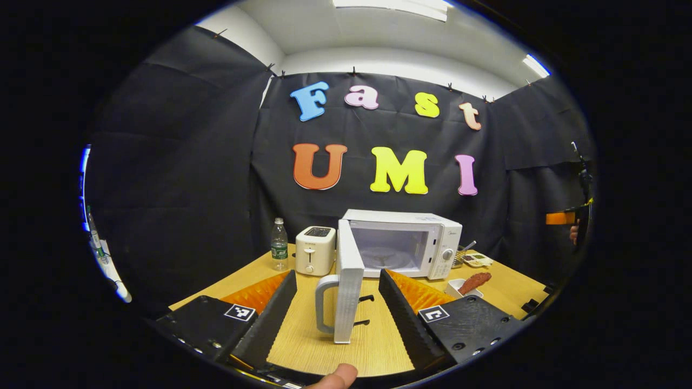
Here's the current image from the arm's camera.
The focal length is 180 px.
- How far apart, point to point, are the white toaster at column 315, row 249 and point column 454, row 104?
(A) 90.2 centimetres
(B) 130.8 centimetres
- (B)
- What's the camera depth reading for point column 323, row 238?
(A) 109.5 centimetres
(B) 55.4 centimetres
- (B)
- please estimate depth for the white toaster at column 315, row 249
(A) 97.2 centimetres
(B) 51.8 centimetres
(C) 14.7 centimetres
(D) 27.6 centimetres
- (B)
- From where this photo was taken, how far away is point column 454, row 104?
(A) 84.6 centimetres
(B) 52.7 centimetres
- (A)
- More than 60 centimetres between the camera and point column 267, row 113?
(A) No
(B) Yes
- (B)
